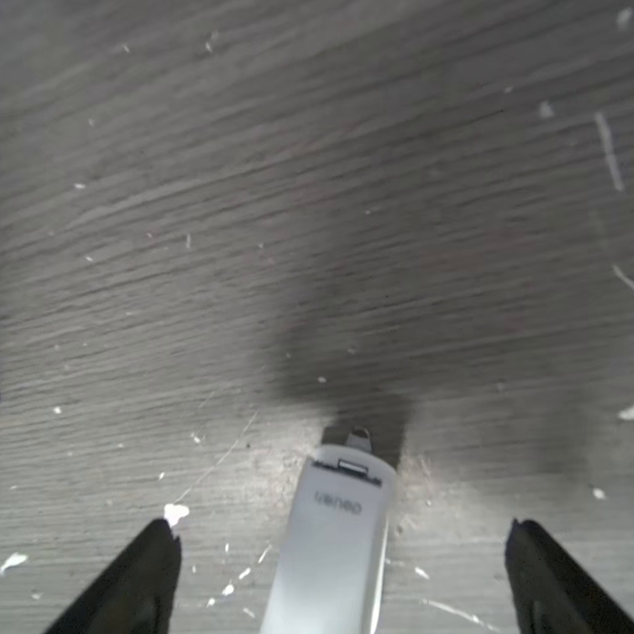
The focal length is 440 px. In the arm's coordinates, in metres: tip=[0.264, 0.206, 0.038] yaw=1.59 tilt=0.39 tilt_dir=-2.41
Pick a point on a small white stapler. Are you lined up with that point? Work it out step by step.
Small white stapler: pixel (327, 576)
Where the gripper would land: (358, 541)
Offset right in the picture ≈ -0.004 m
Offset up in the picture ≈ -0.001 m
Picture right, in the arm's axes = (cos(yaw), sin(yaw)) = (cos(1.59), sin(1.59)) = (-0.019, 1.000)
Picture up, in the arm's axes = (-sin(yaw), cos(yaw)) = (-1.000, -0.019)
Move = offset right · picture right + offset up · picture up = -0.004 · (-0.019, 1.000) + (-0.001) · (-1.000, -0.019) = (0.001, -0.004) m
Goal = tip + move = (0.264, 0.206) + (0.001, -0.004) = (0.265, 0.202) m
Length of the move = √(0.001² + (-0.004)²) = 0.004 m
Lined up (within 0.02 m)? 0.004 < 0.02, so yes
